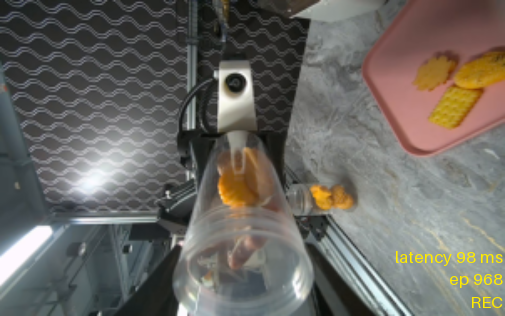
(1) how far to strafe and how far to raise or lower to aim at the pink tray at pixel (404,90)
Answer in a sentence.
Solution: The sideways and vertical offset from the gripper's axis to the pink tray at pixel (404,90) is 26.2 centimetres to the right and 4.6 centimetres up.
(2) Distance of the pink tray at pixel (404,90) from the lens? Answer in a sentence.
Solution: The estimated depth of the pink tray at pixel (404,90) from the camera is 29.2 centimetres.
